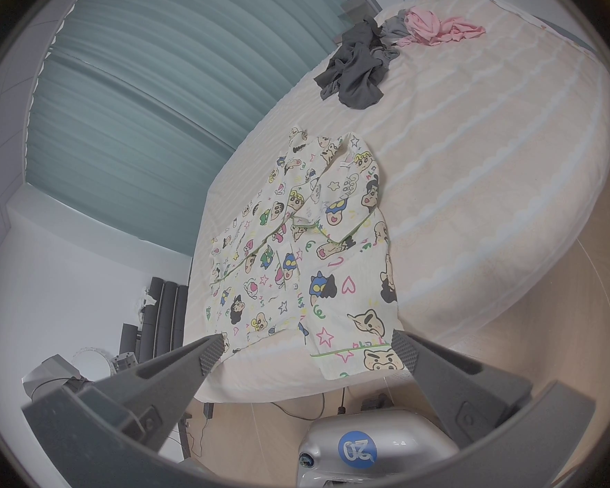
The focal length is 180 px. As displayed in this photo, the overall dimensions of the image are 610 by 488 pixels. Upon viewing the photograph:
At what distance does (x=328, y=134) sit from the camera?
41.5 centimetres

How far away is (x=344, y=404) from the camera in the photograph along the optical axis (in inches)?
19.63

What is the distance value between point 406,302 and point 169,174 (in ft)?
6.870

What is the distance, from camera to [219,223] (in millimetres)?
768

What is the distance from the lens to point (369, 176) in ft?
0.822

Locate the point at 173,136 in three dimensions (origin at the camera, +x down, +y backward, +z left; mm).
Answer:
(-952, -1206, 1165)

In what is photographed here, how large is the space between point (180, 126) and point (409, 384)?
2.155 metres

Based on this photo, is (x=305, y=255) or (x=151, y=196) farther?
(x=151, y=196)

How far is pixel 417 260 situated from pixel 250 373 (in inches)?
13.97

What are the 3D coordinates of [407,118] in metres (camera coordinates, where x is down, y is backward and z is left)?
(-0.234, -0.262, -0.192)

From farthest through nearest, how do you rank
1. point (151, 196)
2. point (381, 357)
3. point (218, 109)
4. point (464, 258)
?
point (151, 196) > point (218, 109) > point (381, 357) > point (464, 258)

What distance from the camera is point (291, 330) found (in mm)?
266

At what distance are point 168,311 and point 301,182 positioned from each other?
220.4cm

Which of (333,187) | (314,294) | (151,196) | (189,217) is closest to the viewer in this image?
(314,294)

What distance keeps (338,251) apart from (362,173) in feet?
0.433

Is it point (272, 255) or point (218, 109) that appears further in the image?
point (218, 109)

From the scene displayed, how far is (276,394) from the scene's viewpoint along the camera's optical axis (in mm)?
287

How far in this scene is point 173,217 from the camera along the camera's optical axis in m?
1.832

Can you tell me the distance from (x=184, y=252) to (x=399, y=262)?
9.269 ft

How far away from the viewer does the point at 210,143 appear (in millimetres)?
1373

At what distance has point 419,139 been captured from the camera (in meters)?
0.233

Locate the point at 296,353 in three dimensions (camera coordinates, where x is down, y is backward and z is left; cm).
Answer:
(16.9, -24.8, 1.3)

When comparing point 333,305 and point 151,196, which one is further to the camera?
point 151,196
